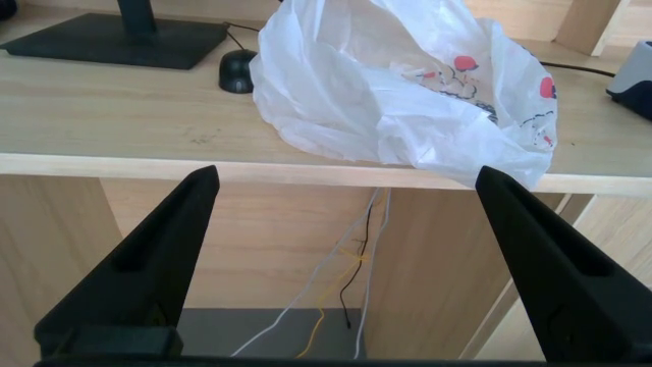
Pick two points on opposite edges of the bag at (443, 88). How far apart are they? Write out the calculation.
Physical span ~ 28.2 cm
Edge pixels: (260, 51), (556, 112)
Span in pixels = sqrt((556 - 260)**2 + (112 - 51)**2) = 302 px
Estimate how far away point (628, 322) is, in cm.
6.7
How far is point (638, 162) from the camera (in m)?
0.289
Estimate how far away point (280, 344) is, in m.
1.076
